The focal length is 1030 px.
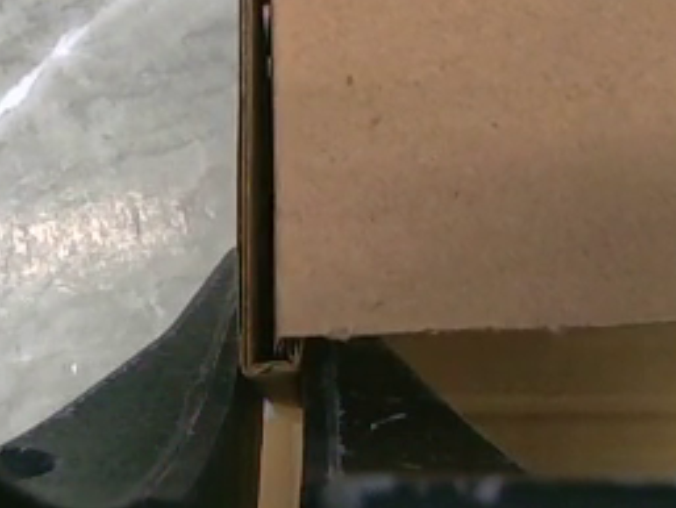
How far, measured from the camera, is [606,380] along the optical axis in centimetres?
18.6

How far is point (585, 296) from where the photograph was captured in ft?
0.307

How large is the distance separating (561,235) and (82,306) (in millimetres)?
115

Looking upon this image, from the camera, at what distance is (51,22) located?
0.190m

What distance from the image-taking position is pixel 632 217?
96mm

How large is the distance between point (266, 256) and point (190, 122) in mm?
90

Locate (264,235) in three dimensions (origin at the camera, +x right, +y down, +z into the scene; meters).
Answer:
(-0.008, -0.002, 0.106)

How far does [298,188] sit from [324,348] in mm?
19

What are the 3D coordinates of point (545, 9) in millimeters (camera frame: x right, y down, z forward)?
(21, -25, 101)

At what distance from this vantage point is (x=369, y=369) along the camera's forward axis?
0.101m

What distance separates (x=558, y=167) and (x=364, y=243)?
20mm

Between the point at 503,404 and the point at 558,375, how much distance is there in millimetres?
11

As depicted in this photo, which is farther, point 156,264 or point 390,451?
point 156,264

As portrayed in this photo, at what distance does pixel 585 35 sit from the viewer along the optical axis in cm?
10.1

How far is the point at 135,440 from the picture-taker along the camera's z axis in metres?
0.082

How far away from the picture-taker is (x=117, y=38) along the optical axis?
19.1 centimetres

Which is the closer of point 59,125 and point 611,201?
point 611,201

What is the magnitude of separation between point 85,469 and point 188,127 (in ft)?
0.402

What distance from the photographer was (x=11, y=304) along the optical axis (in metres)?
0.187

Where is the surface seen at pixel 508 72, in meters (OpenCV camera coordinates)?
(0.017, -0.018, 0.099)
